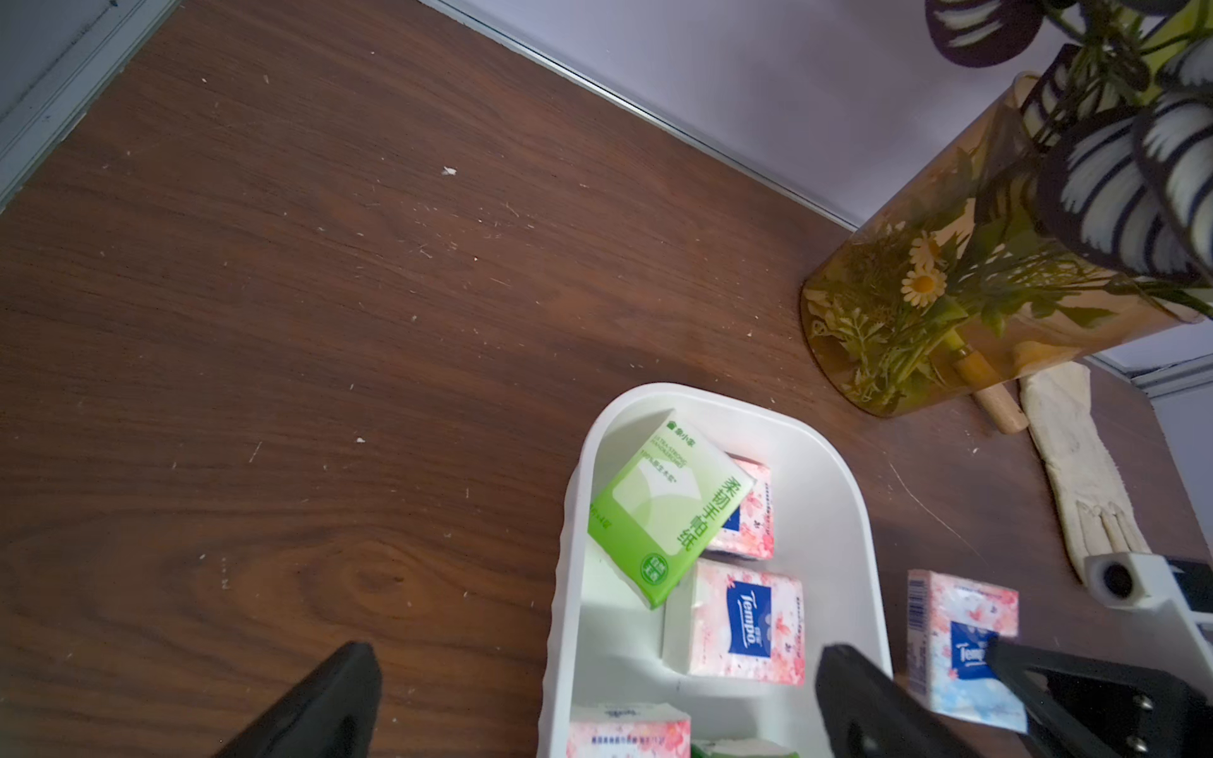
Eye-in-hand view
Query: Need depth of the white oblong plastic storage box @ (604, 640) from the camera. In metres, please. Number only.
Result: 0.220
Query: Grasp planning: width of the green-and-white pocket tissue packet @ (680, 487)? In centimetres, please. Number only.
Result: 5.0
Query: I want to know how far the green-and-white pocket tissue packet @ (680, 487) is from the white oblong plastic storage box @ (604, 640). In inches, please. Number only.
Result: 3.4
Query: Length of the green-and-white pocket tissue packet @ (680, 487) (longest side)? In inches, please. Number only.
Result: 2.8
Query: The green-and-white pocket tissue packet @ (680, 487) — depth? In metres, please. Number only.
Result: 0.201
